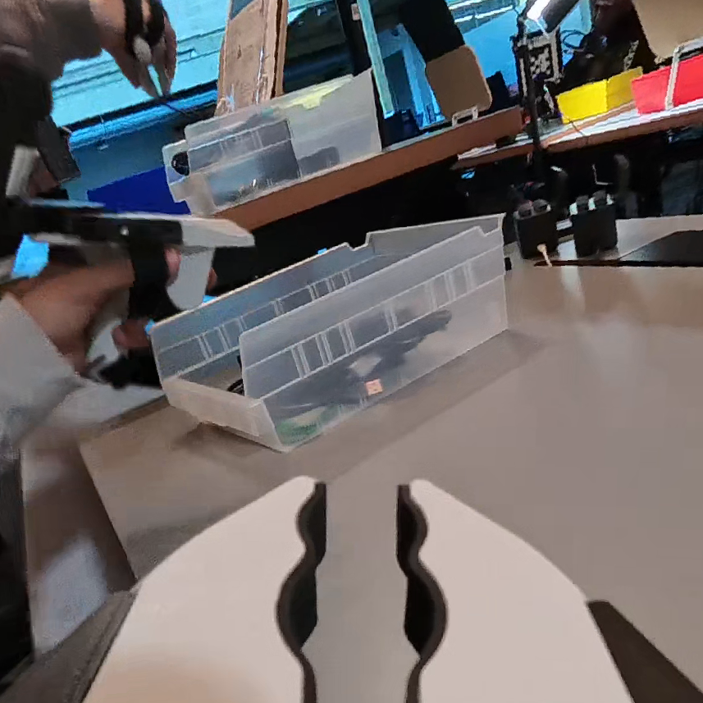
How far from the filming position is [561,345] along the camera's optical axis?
1.900ft

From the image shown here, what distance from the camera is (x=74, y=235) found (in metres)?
0.453

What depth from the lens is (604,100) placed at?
108.47 inches

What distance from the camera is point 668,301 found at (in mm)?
603

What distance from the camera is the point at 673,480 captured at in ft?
1.106

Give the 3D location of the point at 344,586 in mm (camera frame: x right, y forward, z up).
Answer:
(-4, 332, -125)

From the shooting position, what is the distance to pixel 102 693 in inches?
2.82

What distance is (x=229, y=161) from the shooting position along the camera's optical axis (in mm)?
1009

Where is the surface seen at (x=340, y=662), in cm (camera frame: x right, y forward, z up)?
(-0.5, 27.5, -14.0)

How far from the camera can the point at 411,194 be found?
1.044m

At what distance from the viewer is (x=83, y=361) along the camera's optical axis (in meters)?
0.480
